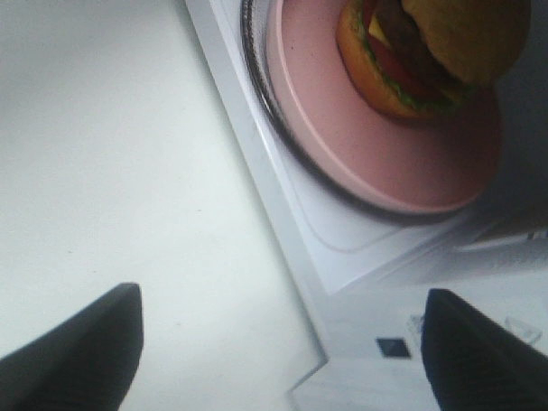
Query: What would the camera-frame (x right, y up, z forward) coordinates of the burger be, in metres, if you shifted the origin to the gripper's fingertips?
Result: (0.078, 0.118, 0.153)
